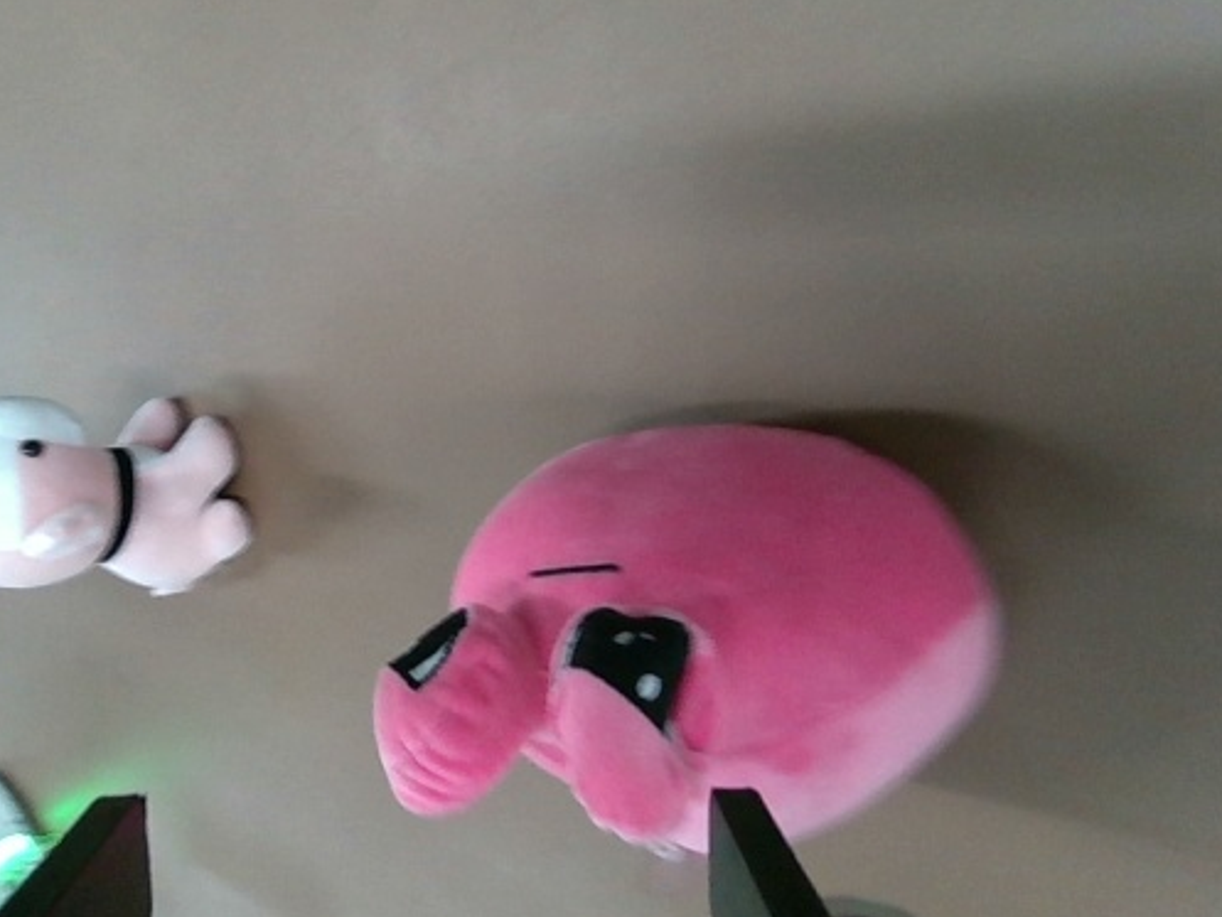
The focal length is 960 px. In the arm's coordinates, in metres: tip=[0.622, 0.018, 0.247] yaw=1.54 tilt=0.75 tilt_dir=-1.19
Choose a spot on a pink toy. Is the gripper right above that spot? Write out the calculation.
Pink toy: at (709, 606)
Where the gripper would land: (910, 416)
Gap right in the image ~ -0.009 m
Gap up in the image ~ -0.020 m
Image right, in the arm's axes = (cos(yaw), sin(yaw)) = (cos(1.54), sin(1.54)) = (0.031, 1.000)
Image up, in the arm's axes = (-sin(yaw), cos(yaw)) = (-1.000, 0.031)
Move = gap right * image right + gap up * image up = -0.009 * (0.031, 1.000) + (-0.020) * (-1.000, 0.031) = (0.020, -0.010) m
New position = tip + move = (0.622, 0.018) + (0.020, -0.010) = (0.642, 0.008) m
Length of the move = sqrt(0.020**2 + (-0.010)**2) = 0.022 m
Lined up (within 0.02 m)? 0.022 >= 0.02, so no
